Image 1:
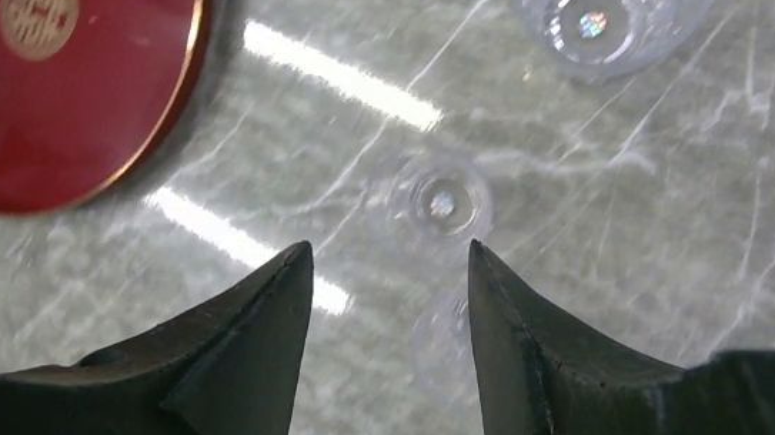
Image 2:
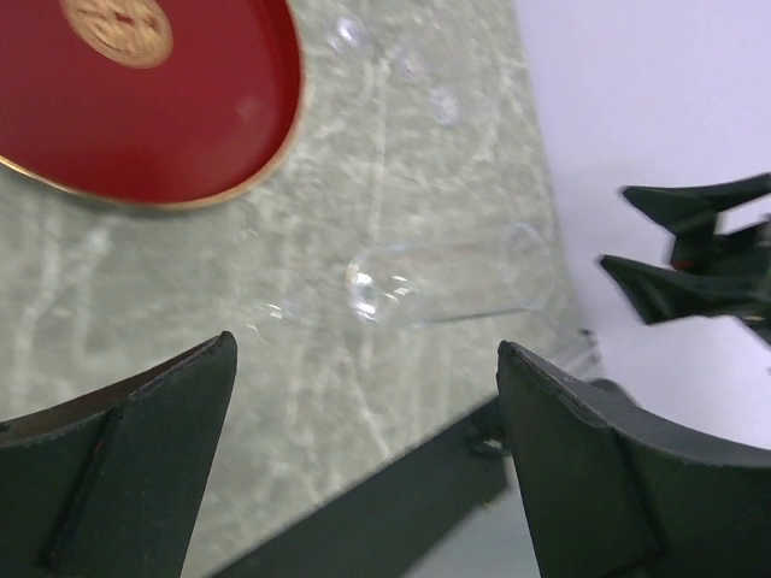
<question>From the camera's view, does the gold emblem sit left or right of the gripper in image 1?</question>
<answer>Left</answer>
